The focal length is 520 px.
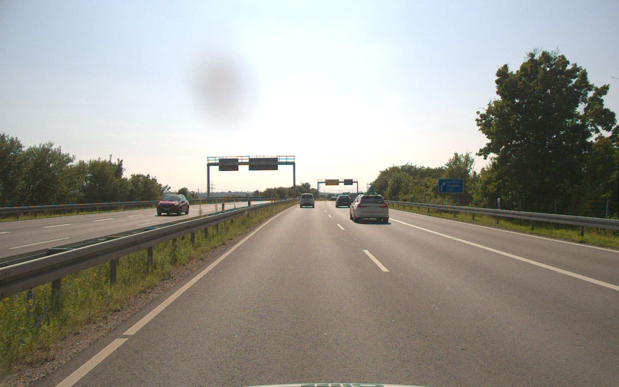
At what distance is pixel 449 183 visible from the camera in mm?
42131

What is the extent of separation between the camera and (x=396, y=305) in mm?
7107

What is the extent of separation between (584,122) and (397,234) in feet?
48.4

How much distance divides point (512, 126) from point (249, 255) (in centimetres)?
2055

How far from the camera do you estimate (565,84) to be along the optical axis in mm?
29810

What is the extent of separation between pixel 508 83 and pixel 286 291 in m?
24.1

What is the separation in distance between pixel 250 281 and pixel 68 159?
42.3 meters

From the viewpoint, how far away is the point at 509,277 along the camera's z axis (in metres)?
9.59

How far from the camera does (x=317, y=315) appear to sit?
21.4ft

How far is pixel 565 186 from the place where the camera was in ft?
83.9

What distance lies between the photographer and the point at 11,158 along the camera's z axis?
37.9 meters

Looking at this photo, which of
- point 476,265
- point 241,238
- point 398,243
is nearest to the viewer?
point 476,265

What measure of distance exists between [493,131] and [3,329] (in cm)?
2715

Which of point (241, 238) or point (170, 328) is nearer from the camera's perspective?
point (170, 328)

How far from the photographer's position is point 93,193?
51430 millimetres

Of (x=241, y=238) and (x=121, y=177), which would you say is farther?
(x=121, y=177)

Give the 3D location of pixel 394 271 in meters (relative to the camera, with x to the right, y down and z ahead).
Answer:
(1.60, 1.53, 10.37)

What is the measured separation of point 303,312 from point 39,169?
41.6 metres

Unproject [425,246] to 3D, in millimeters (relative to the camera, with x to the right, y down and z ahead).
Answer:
(3214, 1553, 15140)

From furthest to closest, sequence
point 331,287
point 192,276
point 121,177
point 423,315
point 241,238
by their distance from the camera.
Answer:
1. point 121,177
2. point 241,238
3. point 192,276
4. point 331,287
5. point 423,315

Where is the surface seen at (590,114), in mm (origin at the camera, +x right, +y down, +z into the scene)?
(15488, -4040, 29198)

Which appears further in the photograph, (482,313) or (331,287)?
(331,287)

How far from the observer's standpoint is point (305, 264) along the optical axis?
435 inches
